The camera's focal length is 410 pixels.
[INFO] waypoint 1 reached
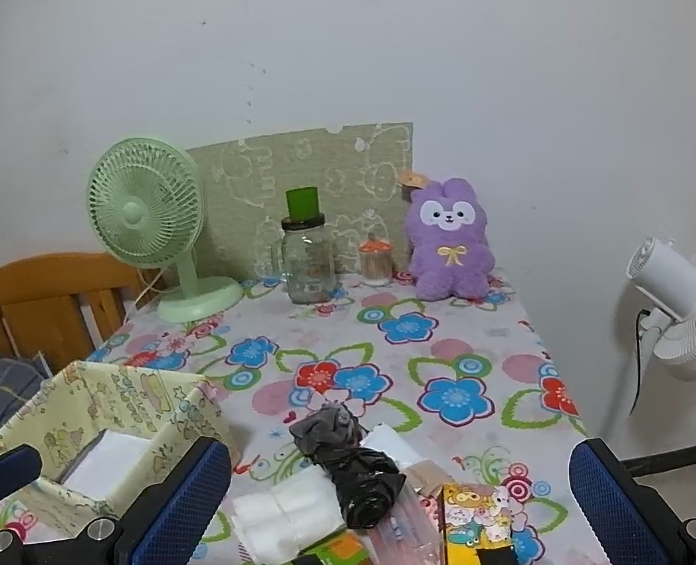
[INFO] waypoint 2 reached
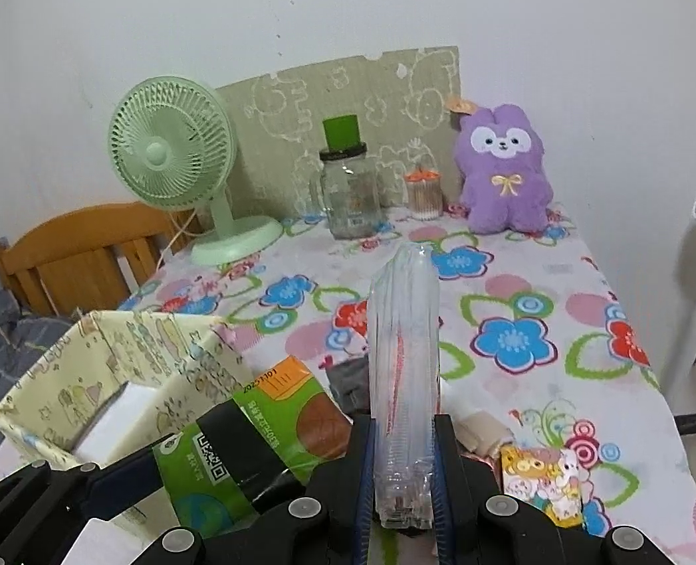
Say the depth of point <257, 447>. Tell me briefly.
Estimated at 130 mm.
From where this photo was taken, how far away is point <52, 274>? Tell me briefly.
Approximately 1013 mm.
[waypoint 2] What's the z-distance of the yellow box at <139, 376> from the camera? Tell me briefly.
Estimated at 370 mm.
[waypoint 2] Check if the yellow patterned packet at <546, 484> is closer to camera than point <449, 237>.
yes
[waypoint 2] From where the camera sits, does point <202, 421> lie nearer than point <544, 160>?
yes
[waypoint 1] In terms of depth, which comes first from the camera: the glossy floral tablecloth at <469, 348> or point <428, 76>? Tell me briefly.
Should be the glossy floral tablecloth at <469, 348>.
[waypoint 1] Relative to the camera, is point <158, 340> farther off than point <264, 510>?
yes
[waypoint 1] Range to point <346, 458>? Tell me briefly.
Close to 277 mm.
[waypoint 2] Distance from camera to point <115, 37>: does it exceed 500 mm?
yes
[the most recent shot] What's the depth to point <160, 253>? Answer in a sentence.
I'd estimate 912 mm.
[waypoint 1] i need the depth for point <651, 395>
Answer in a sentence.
It's roughly 821 mm from the lens.
